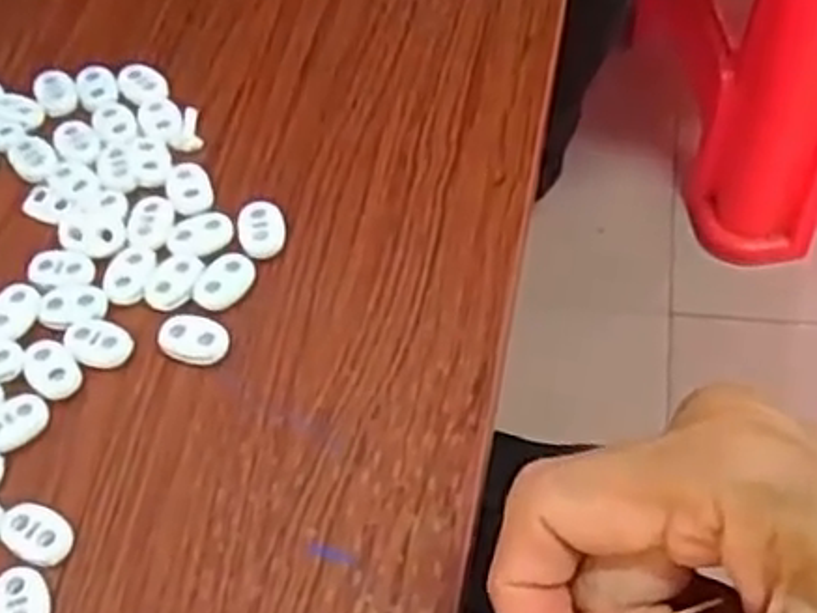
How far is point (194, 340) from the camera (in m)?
0.35
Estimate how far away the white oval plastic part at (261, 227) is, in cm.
37.8
